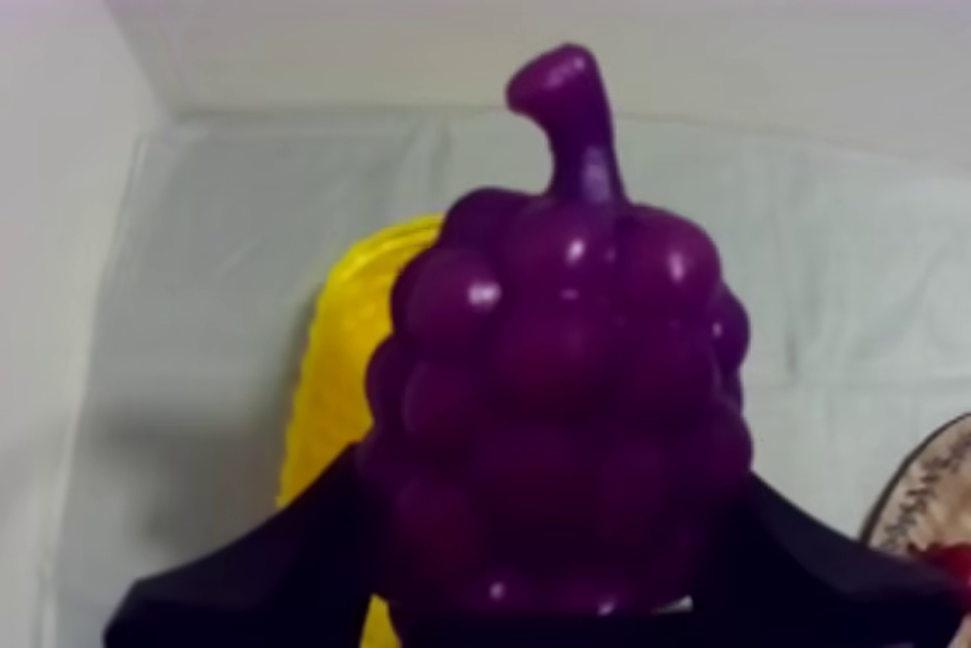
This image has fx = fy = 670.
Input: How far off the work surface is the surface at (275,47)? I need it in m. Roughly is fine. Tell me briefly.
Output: Relative to the work surface, the height of the surface at (275,47) is 0.07 m.
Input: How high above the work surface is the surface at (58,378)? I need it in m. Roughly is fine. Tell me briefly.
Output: Measured up from the work surface, the surface at (58,378) is at 0.02 m.
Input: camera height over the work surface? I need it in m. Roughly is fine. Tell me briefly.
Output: The lens's height over the work surface is 0.42 m.
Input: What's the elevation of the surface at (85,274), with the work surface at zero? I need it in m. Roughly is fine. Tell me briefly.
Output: Relative to the work surface, the height of the surface at (85,274) is 0.02 m.
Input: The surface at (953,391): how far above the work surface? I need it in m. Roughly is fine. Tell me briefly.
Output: Measured up from the work surface, the surface at (953,391) is at 0.00 m.
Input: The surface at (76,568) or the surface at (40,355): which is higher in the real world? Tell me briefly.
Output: Of the surface at (76,568) and the surface at (40,355), the surface at (40,355) is higher.
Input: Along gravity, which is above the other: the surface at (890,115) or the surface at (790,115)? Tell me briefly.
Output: The one that's higher is the surface at (890,115).
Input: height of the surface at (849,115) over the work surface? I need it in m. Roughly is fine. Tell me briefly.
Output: The surface at (849,115) is 0.03 m above the work surface.
